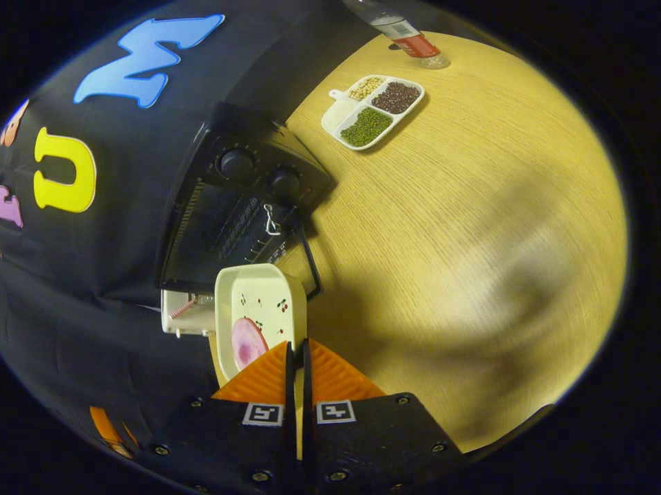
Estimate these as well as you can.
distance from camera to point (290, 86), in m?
0.373 m
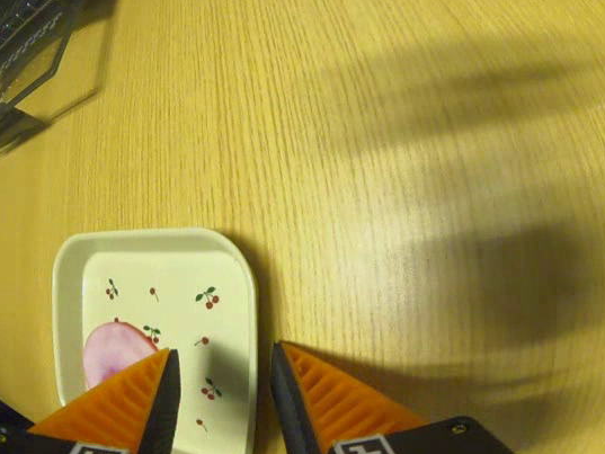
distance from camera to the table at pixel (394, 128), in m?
0.149 m
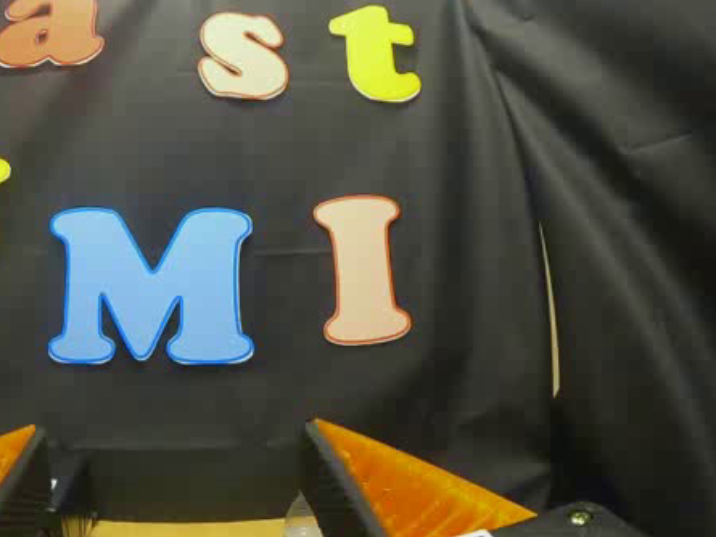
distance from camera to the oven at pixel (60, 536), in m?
0.446 m
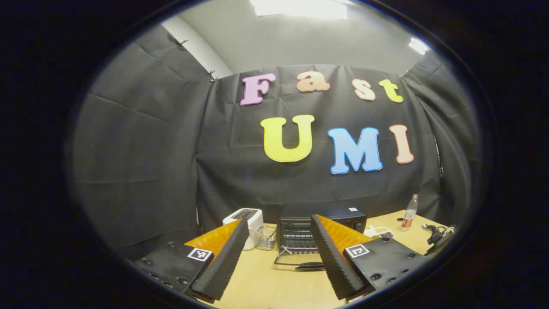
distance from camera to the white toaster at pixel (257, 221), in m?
0.556 m
